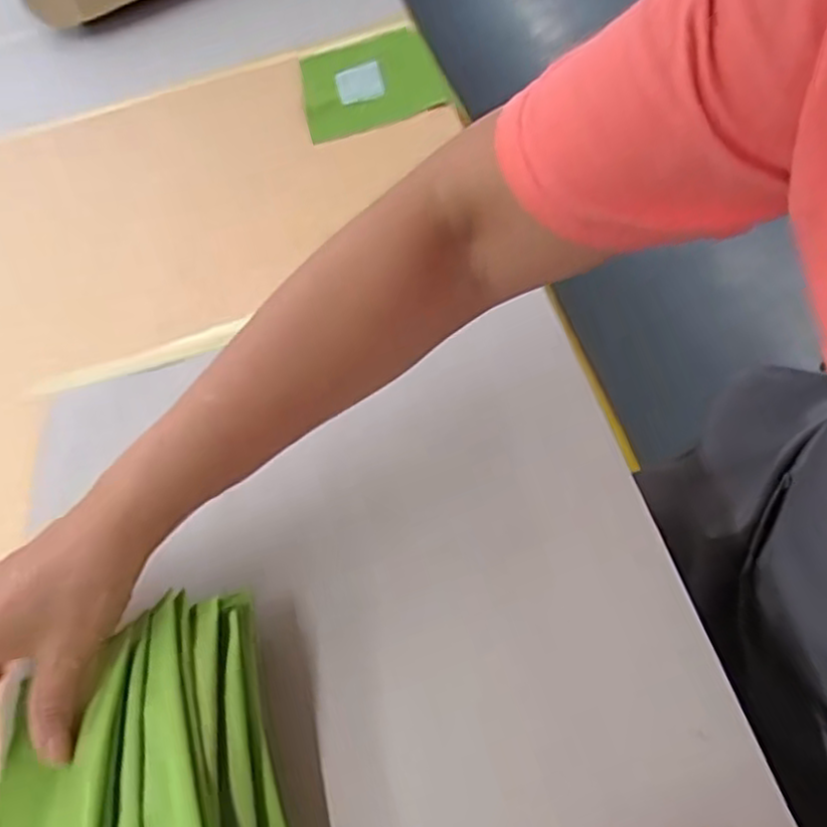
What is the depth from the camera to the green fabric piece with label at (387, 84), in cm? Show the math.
Edges: (305, 116), (443, 72)
Real span parallel to the image plane ≈ 13.8 cm
Apparent span = √((443 − 305)² + (116 − 72)²) = 145 px
Focal length ≈ 740 px
Distance from the camera = focal length × real span / apparent span = 740 × 13.8 / 145 = 70.4 cm
